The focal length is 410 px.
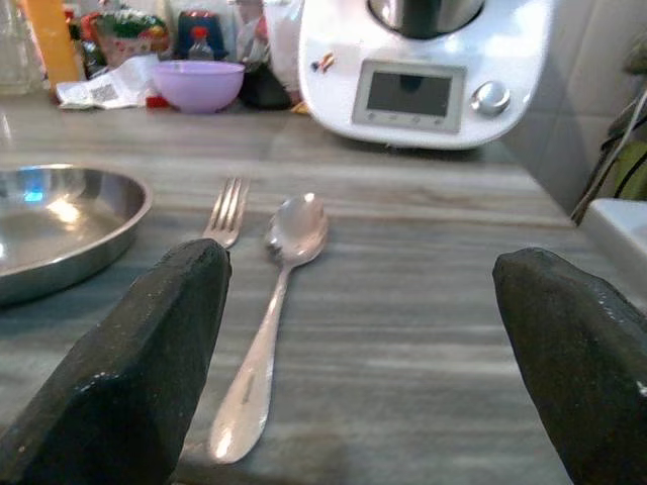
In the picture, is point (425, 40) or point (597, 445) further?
point (425, 40)

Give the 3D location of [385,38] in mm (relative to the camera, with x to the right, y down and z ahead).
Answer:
(73, -238, 495)

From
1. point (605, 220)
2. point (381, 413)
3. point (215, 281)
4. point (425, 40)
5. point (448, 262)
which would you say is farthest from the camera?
point (425, 40)

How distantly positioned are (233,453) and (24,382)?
0.318 ft

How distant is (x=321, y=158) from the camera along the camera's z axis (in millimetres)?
457

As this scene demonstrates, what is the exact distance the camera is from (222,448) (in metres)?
0.148

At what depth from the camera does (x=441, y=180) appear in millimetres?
411

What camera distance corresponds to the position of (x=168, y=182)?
36.8 centimetres

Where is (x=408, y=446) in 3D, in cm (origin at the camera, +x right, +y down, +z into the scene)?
(3.1, 7.8, 15.4)

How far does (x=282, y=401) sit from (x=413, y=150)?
0.389 metres

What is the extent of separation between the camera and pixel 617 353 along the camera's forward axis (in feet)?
0.202

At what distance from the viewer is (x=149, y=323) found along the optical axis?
6.4 centimetres

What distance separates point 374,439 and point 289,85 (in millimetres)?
634

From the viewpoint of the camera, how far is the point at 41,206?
284mm

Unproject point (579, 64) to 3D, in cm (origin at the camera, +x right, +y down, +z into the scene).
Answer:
(43.3, -29.4, 70.3)

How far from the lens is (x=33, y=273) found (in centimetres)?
19.5

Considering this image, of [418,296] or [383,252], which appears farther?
[383,252]

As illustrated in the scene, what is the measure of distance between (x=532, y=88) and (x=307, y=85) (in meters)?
0.251

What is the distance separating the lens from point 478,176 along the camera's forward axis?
42.6 centimetres

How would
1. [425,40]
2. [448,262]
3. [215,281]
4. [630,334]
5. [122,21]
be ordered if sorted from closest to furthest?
[630,334] < [215,281] < [448,262] < [425,40] < [122,21]

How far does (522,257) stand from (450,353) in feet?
0.389

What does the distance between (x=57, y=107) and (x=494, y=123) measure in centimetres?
61.3

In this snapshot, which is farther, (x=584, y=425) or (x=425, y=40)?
(x=425, y=40)
